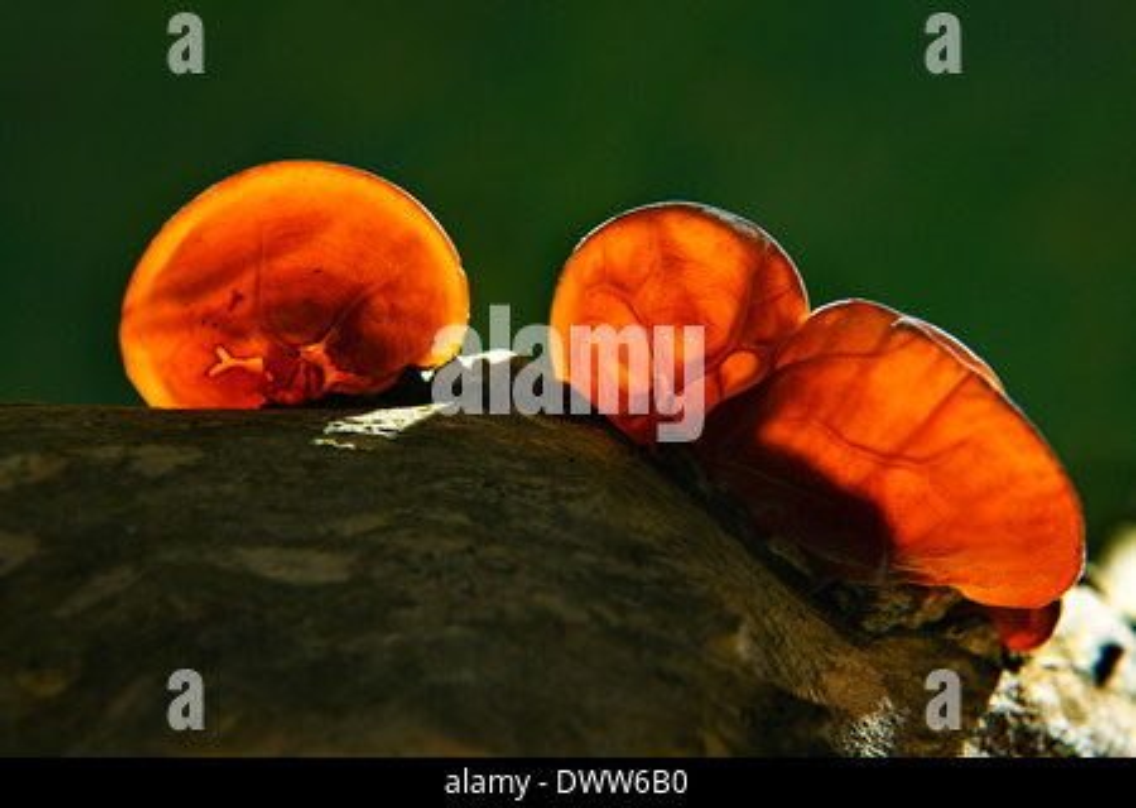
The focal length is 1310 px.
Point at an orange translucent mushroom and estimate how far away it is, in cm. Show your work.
Position in the image: (905, 468)
Edges: (763, 382), (1076, 579)
Apparent span = √((1076 - 763)² + (579 - 382)²) = 370 px
Real span ≈ 4.9 cm
Distance = focal length · real span / apparent span = 1310 · 4.9 / 370 = 17.3 cm
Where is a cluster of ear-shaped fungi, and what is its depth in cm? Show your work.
Position in the image: (773, 367)
Edges: (160, 238), (1076, 496)
Apparent span = √((1076 - 160)² + (496 - 238)²) = 952 px
Real span ≈ 13.2 cm
Distance = focal length · real span / apparent span = 1310 · 13.2 / 952 = 18.2 cm
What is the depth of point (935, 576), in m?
0.177
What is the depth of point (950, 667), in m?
0.179
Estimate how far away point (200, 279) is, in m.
0.185
